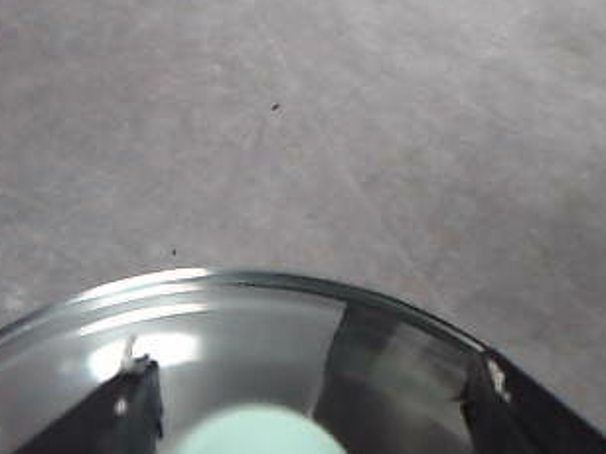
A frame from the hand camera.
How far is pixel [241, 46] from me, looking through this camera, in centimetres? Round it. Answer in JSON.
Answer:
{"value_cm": 54}
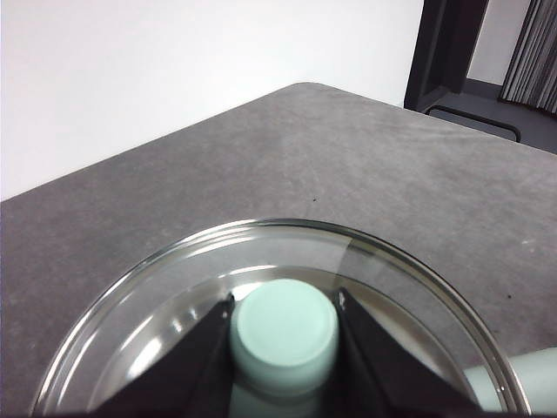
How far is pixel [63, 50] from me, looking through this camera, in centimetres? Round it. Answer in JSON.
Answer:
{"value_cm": 48}
